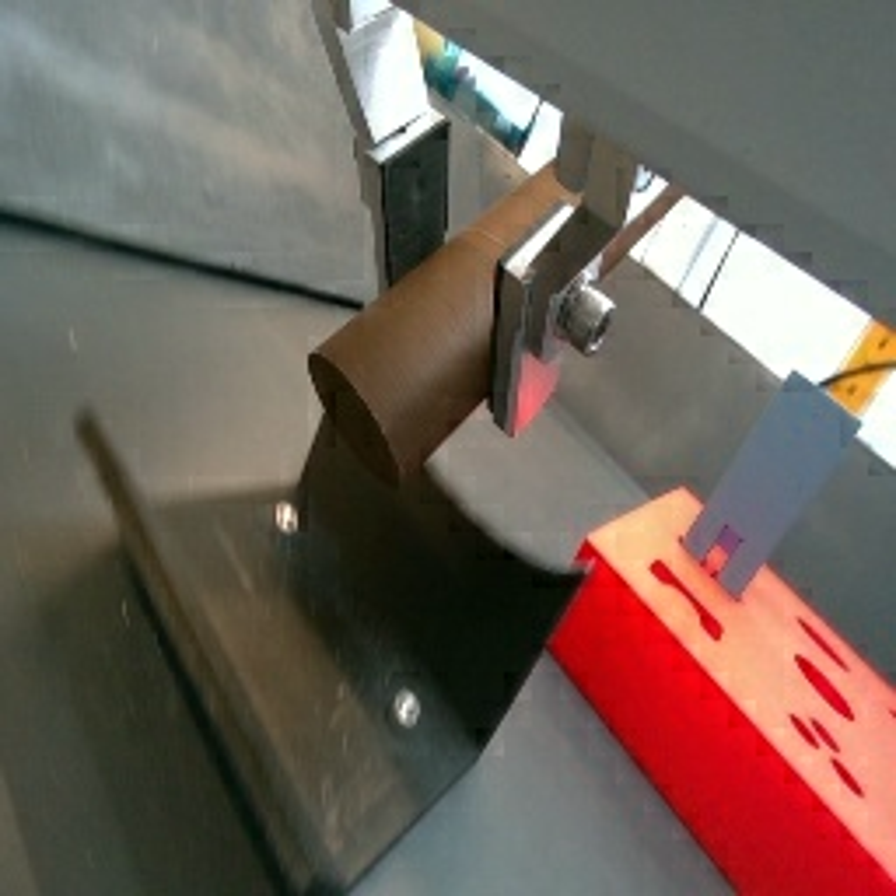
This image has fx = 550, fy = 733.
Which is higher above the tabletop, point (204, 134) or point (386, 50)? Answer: point (386, 50)
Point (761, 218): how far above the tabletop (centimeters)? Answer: 15.1
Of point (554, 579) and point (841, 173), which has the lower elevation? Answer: point (554, 579)
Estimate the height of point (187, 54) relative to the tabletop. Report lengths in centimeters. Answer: 8.1
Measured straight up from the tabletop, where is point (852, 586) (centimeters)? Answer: 6.1
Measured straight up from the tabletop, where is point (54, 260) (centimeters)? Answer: 0.0
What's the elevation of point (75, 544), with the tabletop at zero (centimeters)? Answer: 0.0
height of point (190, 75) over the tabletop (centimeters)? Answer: 7.4
